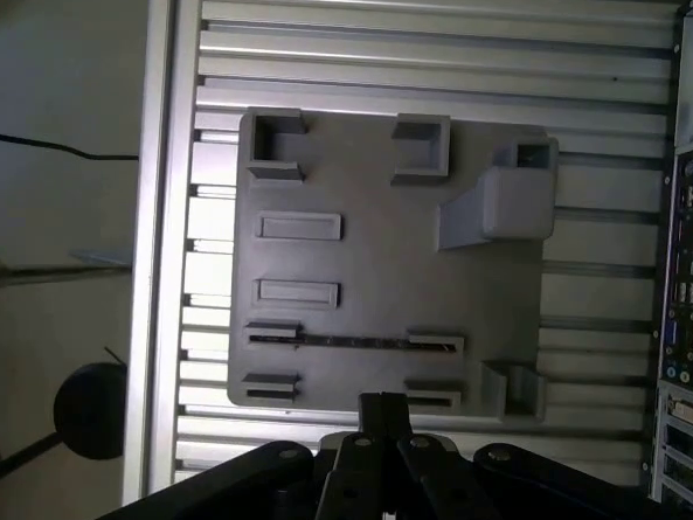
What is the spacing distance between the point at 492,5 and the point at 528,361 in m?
0.26

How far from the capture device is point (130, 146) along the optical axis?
1139 mm

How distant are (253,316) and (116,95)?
1062mm

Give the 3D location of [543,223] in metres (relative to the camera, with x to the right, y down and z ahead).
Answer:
(0.080, -0.015, 0.186)

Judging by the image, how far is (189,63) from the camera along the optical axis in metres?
0.33

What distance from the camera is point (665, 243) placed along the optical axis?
322 mm

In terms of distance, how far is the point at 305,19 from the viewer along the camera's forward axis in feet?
1.09

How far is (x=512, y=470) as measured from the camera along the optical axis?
4.11 inches

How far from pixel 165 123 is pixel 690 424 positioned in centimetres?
40.4

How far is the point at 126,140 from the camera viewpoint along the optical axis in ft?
3.74

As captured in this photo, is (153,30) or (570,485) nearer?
(570,485)

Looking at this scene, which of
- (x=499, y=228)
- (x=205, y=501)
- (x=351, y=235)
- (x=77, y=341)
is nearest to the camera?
(x=205, y=501)

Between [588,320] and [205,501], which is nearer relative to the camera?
[205,501]

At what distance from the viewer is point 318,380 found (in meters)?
0.32

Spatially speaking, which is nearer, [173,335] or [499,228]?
[499,228]

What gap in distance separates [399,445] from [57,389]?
4.236 feet

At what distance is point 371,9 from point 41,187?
1125 mm

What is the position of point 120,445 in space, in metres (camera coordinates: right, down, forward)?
(-0.547, 0.451, 1.099)

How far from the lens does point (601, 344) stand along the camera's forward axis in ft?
1.08

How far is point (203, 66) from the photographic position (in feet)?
1.09

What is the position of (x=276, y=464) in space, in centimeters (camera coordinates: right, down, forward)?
(-1.6, 4.7, 10.5)

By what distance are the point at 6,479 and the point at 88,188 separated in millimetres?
764

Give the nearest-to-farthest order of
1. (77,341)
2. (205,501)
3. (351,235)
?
(205,501)
(351,235)
(77,341)
